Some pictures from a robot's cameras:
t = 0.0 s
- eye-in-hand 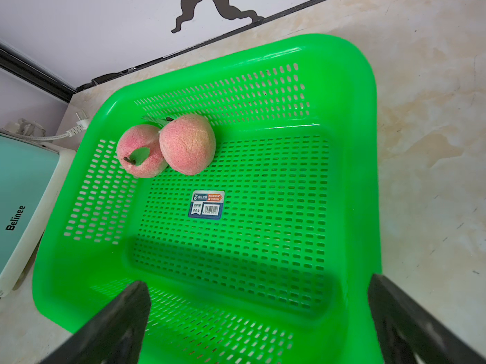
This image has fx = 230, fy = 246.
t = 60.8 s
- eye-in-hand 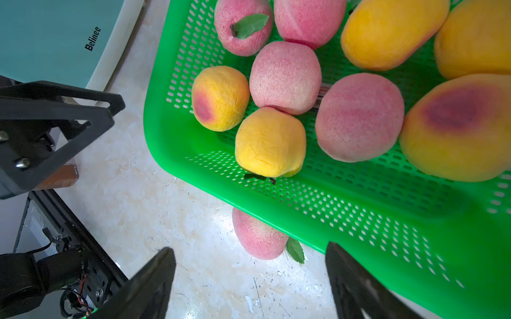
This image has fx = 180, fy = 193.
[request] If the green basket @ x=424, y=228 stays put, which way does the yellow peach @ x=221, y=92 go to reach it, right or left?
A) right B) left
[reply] A) right
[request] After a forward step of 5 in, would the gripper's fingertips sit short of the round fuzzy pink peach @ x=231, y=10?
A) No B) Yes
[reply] B) Yes
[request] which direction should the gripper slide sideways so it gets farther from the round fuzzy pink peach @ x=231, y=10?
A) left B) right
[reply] B) right
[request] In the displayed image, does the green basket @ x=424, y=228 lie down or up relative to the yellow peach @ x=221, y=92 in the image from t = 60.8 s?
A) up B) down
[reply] B) down
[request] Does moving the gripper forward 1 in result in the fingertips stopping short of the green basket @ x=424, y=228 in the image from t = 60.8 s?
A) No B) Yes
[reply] B) Yes
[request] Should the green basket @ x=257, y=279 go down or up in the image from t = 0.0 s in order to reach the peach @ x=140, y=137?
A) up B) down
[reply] A) up
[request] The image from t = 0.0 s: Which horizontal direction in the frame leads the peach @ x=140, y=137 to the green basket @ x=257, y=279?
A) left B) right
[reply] B) right
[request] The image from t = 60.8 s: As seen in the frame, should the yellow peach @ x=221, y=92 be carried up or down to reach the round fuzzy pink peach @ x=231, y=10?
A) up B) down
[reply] A) up
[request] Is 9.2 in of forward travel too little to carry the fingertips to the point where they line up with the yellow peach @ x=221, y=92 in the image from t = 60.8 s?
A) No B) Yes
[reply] A) No
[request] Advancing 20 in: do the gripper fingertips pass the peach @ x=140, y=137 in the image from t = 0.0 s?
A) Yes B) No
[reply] A) Yes
